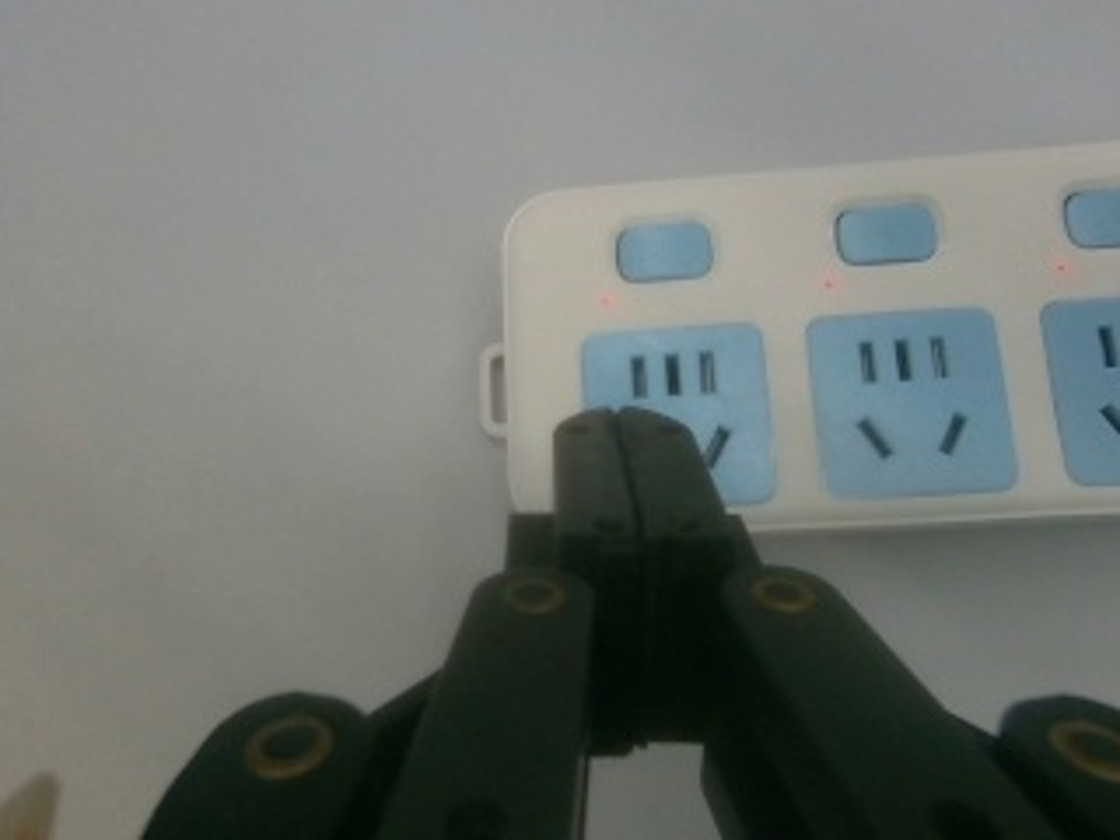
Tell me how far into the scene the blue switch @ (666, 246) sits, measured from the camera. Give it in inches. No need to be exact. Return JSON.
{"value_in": 6}
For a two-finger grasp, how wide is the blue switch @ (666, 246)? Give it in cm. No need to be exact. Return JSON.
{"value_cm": 1}
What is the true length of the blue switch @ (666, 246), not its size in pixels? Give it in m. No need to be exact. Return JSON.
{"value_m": 0.02}
